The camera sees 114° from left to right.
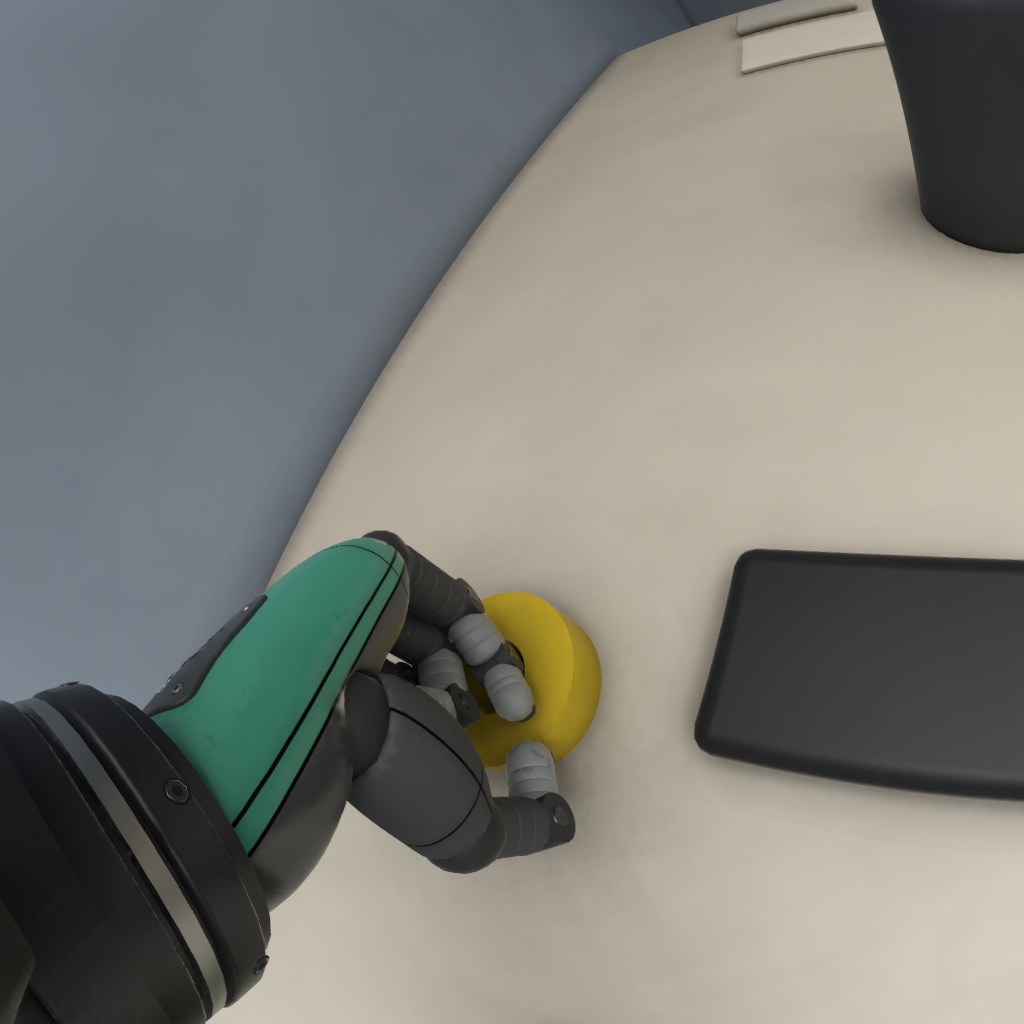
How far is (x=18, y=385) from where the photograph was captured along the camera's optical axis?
23.3 cm

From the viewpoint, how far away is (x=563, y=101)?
2.285ft

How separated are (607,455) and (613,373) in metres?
0.06

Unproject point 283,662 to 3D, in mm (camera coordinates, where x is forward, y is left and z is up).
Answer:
(82, 40, -26)

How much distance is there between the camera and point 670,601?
0.18m

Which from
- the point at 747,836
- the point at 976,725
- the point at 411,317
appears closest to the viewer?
the point at 976,725

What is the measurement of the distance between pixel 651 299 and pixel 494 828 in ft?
0.93

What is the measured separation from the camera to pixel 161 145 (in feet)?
0.93

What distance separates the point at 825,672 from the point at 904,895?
7.5cm

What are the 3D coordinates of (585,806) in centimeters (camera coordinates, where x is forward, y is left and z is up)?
(16.0, -2.6, -10.4)

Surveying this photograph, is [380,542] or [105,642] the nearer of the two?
[380,542]

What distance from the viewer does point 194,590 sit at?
1.132ft

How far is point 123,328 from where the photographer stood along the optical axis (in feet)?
0.95

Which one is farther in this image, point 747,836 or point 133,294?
point 133,294

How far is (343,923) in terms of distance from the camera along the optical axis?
182 mm

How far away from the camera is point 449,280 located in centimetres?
50.7

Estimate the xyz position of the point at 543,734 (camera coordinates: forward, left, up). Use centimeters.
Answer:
(16.1, -1.1, -7.5)

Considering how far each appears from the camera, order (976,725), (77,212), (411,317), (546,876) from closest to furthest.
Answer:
(976,725), (546,876), (77,212), (411,317)

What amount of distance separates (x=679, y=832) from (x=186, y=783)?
0.471 feet

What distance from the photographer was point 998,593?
0.10 meters

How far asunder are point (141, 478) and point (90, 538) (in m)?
0.06

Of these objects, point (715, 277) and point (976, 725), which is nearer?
point (976, 725)
